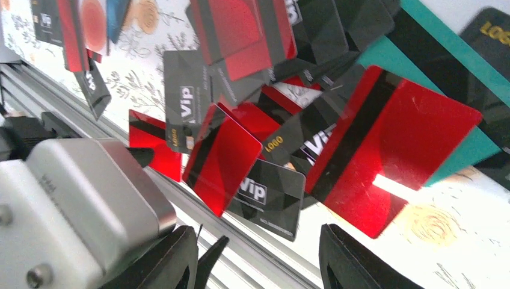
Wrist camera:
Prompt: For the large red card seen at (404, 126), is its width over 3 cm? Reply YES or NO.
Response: YES.

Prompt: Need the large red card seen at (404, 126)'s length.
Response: 8.5 cm.

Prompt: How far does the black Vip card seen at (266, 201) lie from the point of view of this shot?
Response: 19.1 cm.

